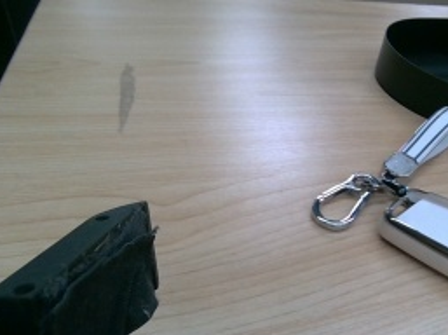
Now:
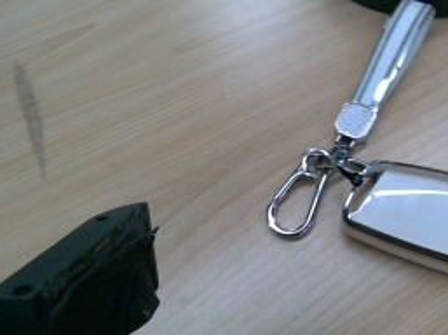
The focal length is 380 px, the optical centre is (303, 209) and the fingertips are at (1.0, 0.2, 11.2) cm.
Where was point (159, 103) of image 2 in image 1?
[237, 117]
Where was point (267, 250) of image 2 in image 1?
[306, 232]
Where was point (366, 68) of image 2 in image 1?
[413, 137]
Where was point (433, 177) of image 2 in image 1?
out of view
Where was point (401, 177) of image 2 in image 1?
[437, 206]
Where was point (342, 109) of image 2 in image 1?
[391, 155]
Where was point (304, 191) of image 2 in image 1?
[346, 201]
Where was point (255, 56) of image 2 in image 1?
[323, 113]
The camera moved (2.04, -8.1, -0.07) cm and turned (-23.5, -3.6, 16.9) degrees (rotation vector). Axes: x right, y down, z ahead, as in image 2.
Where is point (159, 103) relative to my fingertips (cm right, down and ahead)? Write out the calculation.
Same point in image 1: (237, 117)
Lens distortion: small
Without the rotation = (237, 117) rotated by (23.5, 3.6, -16.9) degrees = (197, -46)
Shift in y = -46 − 103 = -149 px
Pixels from centre = -46 − 209 = -255 px
Depth = (focal length × move down − pixels from centre × move ahead) ÷ shift = (380 × (-8.1) − (-255) × (-0.07)) ÷ (-149) = (-3078 − 17.85) ÷ (-149) = -3095.85 ÷ (-149) = 20.8 cm
Right of the camera = (x − centre x) × depth ÷ focal length = (159 − 303) × 20.8 ÷ 380 = -7.9 cm
Down from the camera = (y − centre y) × depth ÷ focal length = (103 − 209) × 20.8 ÷ 380 = -5.8 cm
From the fingertips = (right, down, depth) − fingertips = (-7.9, -5.8, 20.8) − (1.0, 0.2, 11.2) = (-8.9, -6.0, 9.6) cm
Is that point where the fingertips would close? no
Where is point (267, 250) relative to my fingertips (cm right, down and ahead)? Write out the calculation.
Same point in image 1: (306, 232)
Lens distortion: small
Without the rotation = (306, 232) rotated by (23.5, 3.6, -16.9) degrees = (314, 67)
Shift in y = 67 − 250 = -183 px
Pixels from centre = 67 − 209 = -142 px
Depth = (focal length × move down − pixels from centre × move ahead) ÷ shift = (380 × (-8.1) − (-142) × (-0.07)) ÷ (-183) = (-3078 − 9.94) ÷ (-183) = -3087.94 ÷ (-183) = 16.9 cm
Right of the camera = (x − centre x) × depth ÷ focal length = (267 − 303) × 16.9 ÷ 380 = -1.6 cm
Down from the camera = (y − centre y) × depth ÷ focal length = (250 − 209) × 16.9 ÷ 380 = 1.8 cm
From the fingertips = (right, down, depth) − fingertips = (-1.6, 1.8, 16.9) − (1.0, 0.2, 11.2) = (-2.6, 1.6, 5.7) cm
Is that point where the fingertips would close? no
